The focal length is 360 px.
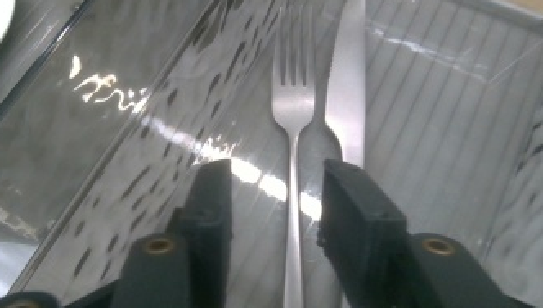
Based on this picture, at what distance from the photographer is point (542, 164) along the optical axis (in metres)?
0.17

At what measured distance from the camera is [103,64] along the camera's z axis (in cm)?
15.2

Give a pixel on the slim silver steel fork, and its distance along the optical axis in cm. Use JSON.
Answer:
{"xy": [293, 115], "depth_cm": 19.7}

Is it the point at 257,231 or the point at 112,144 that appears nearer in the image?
the point at 112,144

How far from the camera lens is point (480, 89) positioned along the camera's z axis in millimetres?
206

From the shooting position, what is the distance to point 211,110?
0.582ft

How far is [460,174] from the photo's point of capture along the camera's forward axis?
191 millimetres

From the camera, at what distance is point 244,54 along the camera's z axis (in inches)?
7.28

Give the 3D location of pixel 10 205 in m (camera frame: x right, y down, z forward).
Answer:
(-0.108, 0.021, 0.139)

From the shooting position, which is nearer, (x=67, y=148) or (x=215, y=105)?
(x=67, y=148)

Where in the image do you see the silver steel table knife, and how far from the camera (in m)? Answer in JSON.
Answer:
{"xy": [347, 72], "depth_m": 0.204}

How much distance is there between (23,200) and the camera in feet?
0.47

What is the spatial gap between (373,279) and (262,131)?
0.13 meters

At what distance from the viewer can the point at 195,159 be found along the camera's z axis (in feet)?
0.61

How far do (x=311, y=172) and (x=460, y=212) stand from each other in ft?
0.25

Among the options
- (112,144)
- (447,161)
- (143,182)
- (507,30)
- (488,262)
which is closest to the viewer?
(112,144)

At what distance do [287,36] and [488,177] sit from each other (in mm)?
133

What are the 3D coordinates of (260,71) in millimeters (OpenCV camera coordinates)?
(-6, -48, 206)

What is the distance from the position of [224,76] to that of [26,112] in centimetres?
8.6
